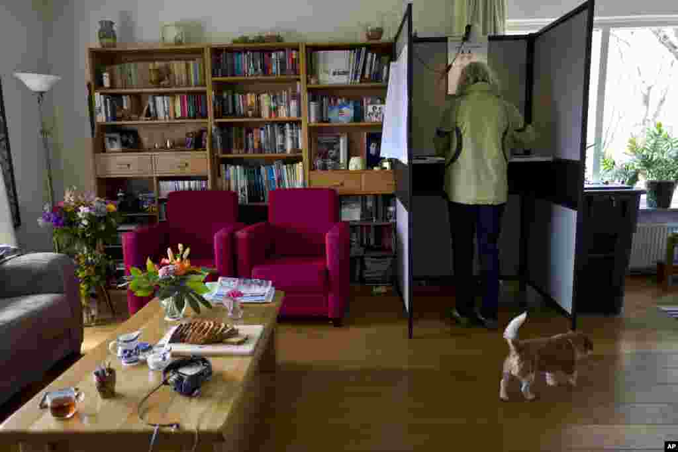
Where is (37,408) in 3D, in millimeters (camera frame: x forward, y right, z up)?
(1610, -941, -570)

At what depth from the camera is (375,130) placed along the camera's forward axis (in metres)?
4.39

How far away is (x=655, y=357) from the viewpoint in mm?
2926

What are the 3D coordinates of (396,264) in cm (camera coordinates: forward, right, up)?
(424, 47, -32)

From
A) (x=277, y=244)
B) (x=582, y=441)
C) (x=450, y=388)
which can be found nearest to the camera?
(x=582, y=441)

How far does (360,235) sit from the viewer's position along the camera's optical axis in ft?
14.5

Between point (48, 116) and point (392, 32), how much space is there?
3.04 meters

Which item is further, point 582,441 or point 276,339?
point 276,339

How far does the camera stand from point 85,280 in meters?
3.54

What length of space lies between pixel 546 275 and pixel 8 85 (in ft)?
13.8

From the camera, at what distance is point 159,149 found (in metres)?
4.41

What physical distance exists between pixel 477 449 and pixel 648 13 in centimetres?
396

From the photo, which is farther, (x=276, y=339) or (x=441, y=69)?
(x=441, y=69)

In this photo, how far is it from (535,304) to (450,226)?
0.93 m

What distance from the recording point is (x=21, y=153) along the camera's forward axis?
4.05 meters

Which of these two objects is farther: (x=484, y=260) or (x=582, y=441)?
(x=484, y=260)

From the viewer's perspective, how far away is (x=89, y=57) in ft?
13.6

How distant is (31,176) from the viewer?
4176mm

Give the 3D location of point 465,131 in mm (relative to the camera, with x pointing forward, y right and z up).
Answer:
(3213, 789, 589)

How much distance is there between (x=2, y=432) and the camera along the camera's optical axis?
1.48 metres

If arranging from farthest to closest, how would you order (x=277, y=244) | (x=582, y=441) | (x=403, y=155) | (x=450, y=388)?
1. (x=277, y=244)
2. (x=403, y=155)
3. (x=450, y=388)
4. (x=582, y=441)

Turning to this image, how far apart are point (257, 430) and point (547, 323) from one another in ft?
7.05

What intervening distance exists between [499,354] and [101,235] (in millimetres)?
2717
